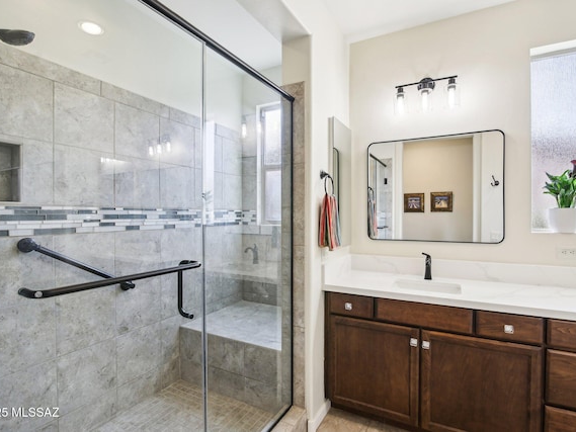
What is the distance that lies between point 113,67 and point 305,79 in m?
1.11

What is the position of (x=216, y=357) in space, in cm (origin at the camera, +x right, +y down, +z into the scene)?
(-40, 80, 176)

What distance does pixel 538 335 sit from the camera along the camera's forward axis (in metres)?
1.56

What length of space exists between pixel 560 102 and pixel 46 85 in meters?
3.07

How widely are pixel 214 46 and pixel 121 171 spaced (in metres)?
0.80

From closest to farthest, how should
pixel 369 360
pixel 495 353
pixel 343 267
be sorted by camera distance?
1. pixel 495 353
2. pixel 369 360
3. pixel 343 267

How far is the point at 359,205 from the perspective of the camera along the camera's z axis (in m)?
2.63

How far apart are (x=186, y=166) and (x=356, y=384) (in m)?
1.74

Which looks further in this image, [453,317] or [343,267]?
[343,267]

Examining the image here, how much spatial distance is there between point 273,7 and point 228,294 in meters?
1.62

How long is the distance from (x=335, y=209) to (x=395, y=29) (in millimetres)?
1577

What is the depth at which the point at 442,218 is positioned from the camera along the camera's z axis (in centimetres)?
233

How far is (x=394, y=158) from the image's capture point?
2485 mm

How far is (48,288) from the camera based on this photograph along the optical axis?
1.36 metres

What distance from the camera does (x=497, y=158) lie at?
216 cm

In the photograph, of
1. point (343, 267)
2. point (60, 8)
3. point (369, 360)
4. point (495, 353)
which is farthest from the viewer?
point (343, 267)

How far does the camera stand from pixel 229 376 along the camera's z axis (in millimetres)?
1805

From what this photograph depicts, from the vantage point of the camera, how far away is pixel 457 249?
230 cm

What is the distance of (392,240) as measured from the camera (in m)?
2.51

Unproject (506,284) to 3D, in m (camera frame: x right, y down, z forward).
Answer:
(1.49, 0.47, 2.07)

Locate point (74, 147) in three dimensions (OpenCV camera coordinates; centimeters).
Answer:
(-104, -34, 153)

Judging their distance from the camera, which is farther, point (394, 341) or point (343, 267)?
point (343, 267)
